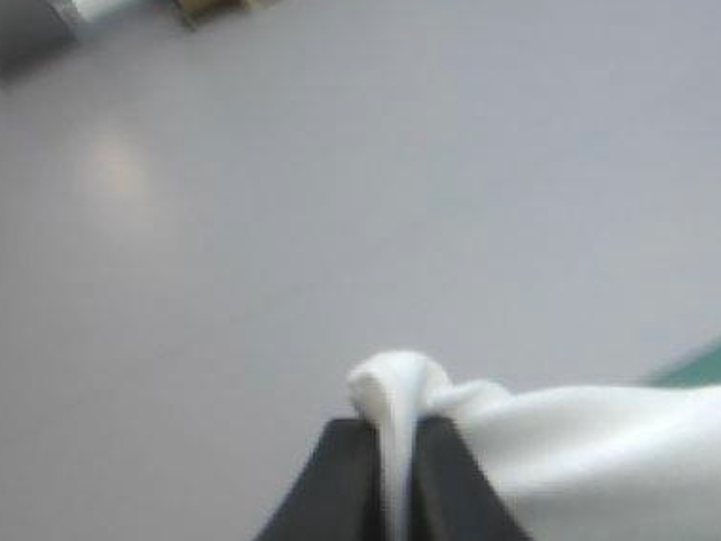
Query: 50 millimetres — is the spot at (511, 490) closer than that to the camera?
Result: no
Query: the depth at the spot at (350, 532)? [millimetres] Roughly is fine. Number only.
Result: 89
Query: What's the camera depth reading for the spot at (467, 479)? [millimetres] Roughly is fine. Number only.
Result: 98
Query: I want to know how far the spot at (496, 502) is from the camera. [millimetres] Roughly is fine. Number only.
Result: 94
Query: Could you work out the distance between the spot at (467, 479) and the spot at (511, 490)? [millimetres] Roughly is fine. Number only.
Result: 33
